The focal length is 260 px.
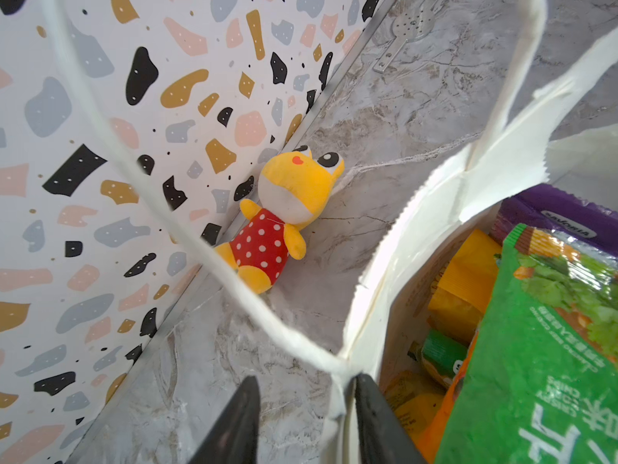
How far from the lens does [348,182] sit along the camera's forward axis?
389 millimetres

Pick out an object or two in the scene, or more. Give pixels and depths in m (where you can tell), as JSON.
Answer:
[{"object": "purple packet", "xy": [585, 224]}, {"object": "small green-and-yellow wrapper", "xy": [440, 353]}, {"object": "green packet", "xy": [565, 362], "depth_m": 0.102}, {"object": "plush toy", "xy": [287, 213], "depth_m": 0.323}, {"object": "orange-yellow packet", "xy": [464, 273]}]

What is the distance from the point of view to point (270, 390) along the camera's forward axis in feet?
1.05

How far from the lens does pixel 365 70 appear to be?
1.493ft

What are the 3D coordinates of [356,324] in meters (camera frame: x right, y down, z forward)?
(0.014, 0.025, 0.075)

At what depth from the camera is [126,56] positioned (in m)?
0.25

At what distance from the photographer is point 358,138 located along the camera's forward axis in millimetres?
411

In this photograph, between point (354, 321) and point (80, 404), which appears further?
point (80, 404)

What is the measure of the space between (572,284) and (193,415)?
0.41 m

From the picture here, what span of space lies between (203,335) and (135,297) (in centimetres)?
10.8

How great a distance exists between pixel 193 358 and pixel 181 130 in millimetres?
289

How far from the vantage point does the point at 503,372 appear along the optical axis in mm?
106

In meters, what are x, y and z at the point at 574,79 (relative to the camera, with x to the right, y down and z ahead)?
(0.093, -0.050, 0.094)

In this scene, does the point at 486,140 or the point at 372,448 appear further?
the point at 486,140

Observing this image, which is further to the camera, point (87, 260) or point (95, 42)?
point (87, 260)

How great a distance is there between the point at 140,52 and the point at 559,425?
1.263ft

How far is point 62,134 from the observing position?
0.24m

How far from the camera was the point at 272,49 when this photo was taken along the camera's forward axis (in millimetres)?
378
